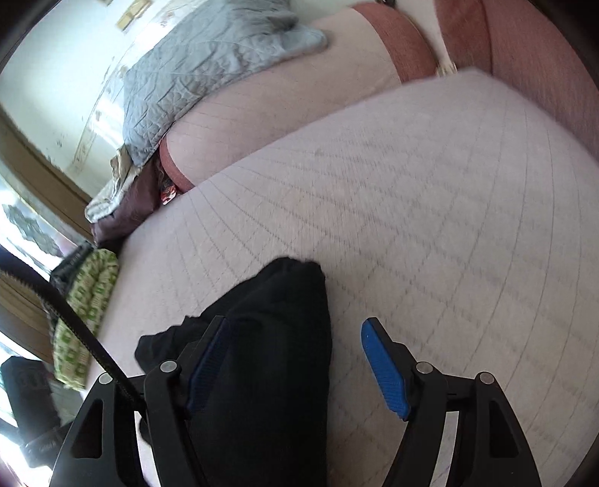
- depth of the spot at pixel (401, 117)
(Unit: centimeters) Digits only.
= 29.4
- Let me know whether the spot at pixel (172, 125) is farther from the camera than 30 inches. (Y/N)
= N
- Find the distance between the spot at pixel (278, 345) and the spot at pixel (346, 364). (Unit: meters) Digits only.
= 0.055
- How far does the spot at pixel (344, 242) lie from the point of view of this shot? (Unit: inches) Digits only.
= 8.7
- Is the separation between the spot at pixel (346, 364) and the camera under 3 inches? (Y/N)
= N
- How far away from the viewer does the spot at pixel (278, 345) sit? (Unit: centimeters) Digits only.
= 14.4
